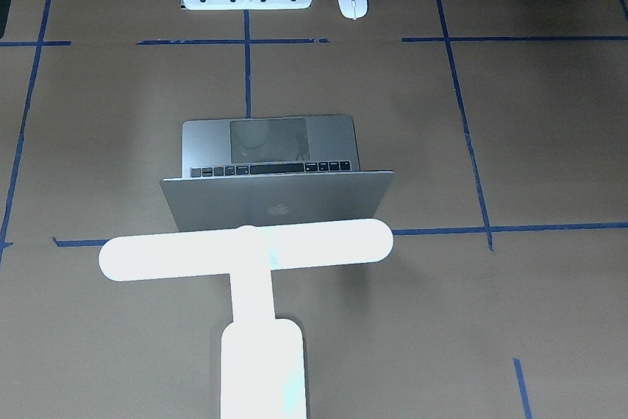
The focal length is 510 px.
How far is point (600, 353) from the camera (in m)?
0.781
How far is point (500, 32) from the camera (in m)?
1.032
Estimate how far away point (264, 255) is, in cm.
45.9
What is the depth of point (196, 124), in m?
0.912
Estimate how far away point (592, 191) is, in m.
0.892
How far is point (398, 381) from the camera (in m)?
0.754
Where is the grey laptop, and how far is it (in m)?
(246, 170), 0.873 m
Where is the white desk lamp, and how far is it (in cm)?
(263, 381), 42.7 cm
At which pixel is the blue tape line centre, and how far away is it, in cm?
(248, 73), 96.5 cm
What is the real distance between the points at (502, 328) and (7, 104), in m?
0.928
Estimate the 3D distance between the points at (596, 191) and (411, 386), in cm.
48.2
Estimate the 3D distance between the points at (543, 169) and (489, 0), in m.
0.390
